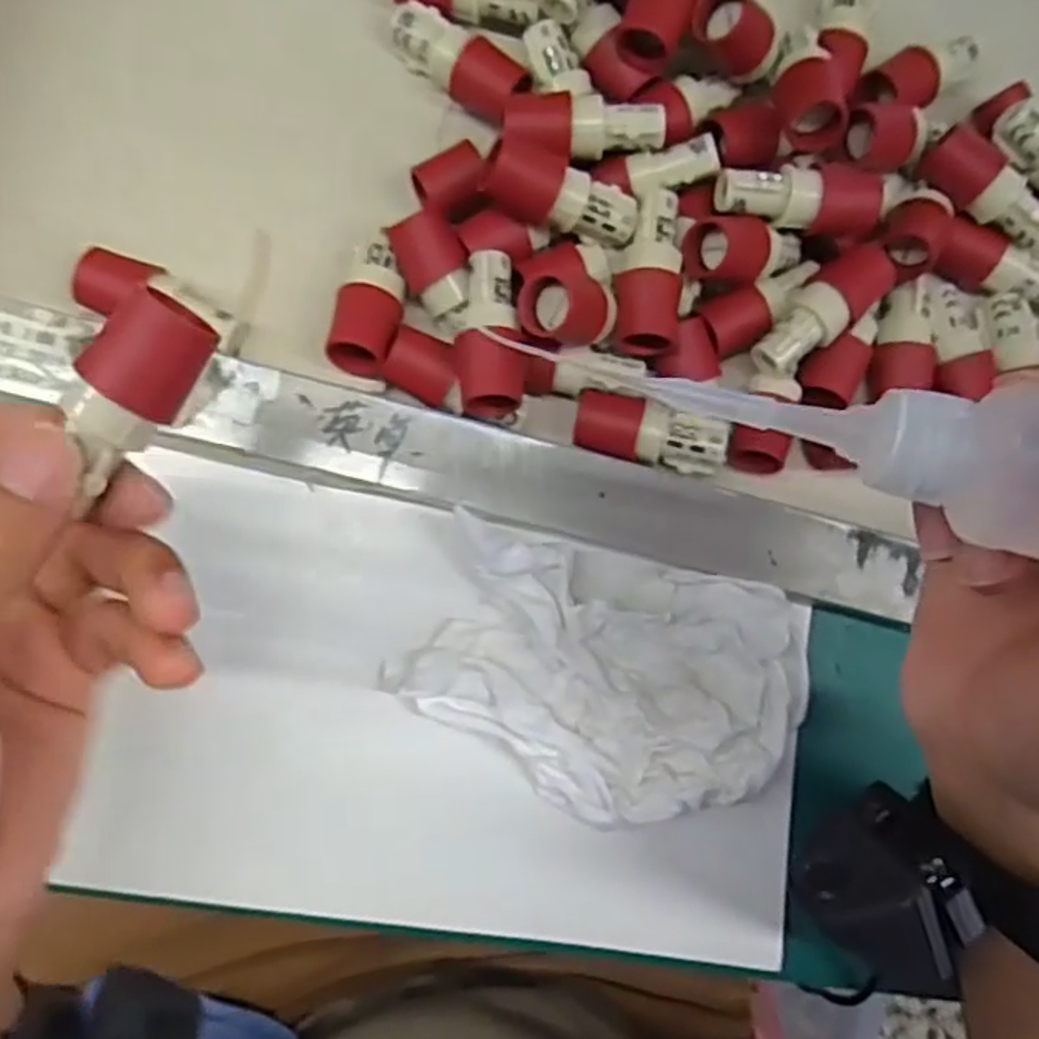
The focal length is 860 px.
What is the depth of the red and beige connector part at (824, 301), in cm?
30.5
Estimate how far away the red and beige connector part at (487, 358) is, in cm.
28.6
